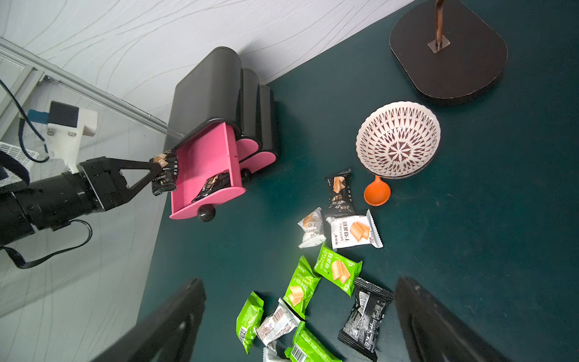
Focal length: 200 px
Prompt: After spinning the image a full circle, would the patterned bowl seen at (x=399, y=133) lie left or right of centre?
Options: left | right
Response: right

Prompt: Say the patterned bowl seen at (x=399, y=133) is blown leftward. Does it drift toward the middle or the edge of the image?
Options: the edge | the middle
Response: the middle

